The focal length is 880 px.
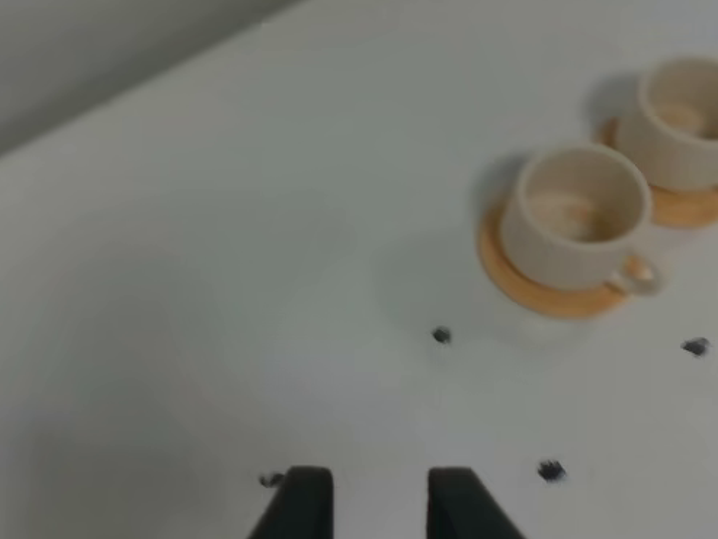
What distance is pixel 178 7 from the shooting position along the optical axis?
50.4 cm

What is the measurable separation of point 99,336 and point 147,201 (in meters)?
0.073

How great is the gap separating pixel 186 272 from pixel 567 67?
231 millimetres

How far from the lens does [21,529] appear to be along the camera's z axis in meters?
0.336

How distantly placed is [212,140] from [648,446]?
24.6 cm

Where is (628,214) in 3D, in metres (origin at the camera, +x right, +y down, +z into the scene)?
(0.114, -0.023, 0.376)

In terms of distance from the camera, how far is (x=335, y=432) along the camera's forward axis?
14.07 inches

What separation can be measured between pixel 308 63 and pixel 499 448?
230mm

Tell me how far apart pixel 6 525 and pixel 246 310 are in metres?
0.126

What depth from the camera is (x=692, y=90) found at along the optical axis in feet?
1.378

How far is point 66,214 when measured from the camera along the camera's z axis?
412mm

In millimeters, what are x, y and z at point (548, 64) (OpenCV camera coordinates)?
(101, -109, 475)

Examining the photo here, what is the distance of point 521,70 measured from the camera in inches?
18.61

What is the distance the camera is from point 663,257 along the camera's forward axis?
406 mm

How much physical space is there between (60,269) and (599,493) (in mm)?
248

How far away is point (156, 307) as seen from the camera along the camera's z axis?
387 mm

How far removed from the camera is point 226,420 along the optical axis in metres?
0.358

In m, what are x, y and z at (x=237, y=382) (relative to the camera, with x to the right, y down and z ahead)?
(-0.051, 0.047, 0.368)
